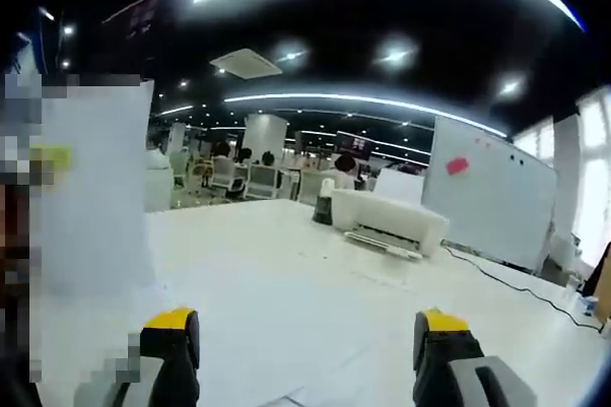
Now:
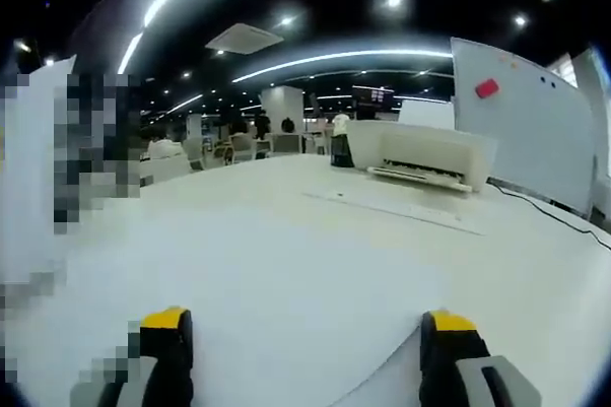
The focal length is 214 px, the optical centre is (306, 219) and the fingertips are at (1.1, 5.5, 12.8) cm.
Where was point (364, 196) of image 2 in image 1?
[338, 258]
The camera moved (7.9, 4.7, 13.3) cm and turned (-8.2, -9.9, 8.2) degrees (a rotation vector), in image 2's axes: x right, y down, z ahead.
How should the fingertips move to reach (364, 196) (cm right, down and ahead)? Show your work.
In image 1: (338, 258)
Lens distortion: too large to triangulate
Depth ≈ 35.4 cm
Right of the camera ≈ 10.0 cm
Down from the camera ≈ -3.9 cm
Offset = (right, down, depth) - fingertips = (10.0, -3.9, 35.4) - (1.1, 5.5, 12.8) = (8.9, -9.4, 22.6) cm
Would closing now pinch that exact spot? no
